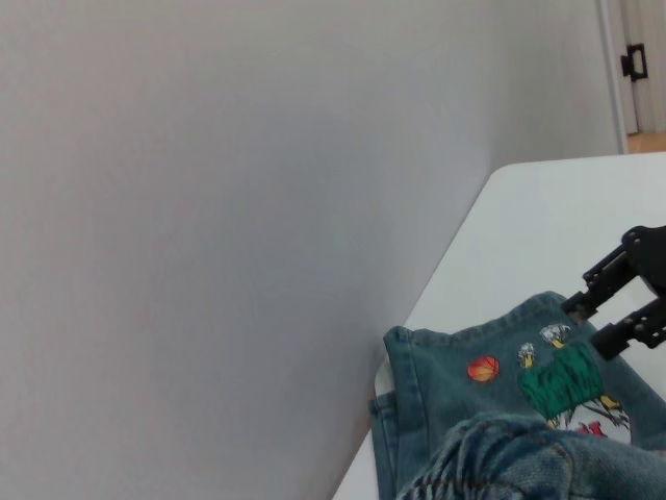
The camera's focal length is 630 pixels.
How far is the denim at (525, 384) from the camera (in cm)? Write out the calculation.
True size ≈ 20.9 cm
Edges: (370, 413), (629, 366)
Apparent size = sqrt((629 - 370)^2 + (413 - 366)^2) = 263 px
Depth = focal length * true size / apparent size = 630 * 20.9 / 263 = 50.1 cm
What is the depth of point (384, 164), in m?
0.60
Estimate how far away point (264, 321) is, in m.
0.46
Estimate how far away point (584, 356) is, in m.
0.51
